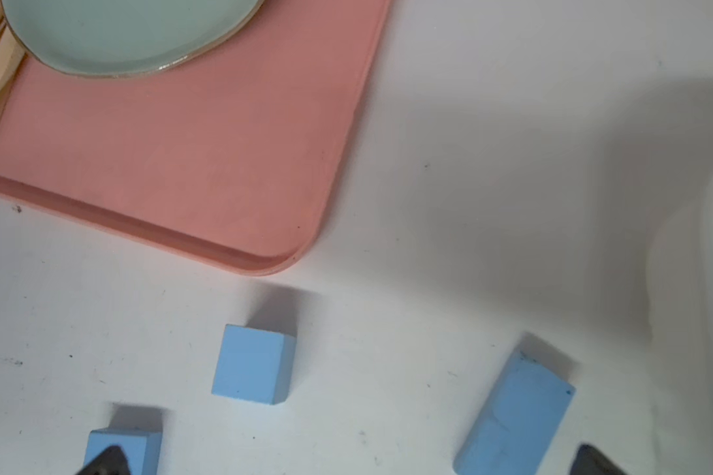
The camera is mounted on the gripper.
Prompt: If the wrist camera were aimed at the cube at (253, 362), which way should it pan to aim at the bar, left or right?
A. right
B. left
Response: A. right

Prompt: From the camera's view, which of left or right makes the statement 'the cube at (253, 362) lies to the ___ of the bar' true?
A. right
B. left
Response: B. left

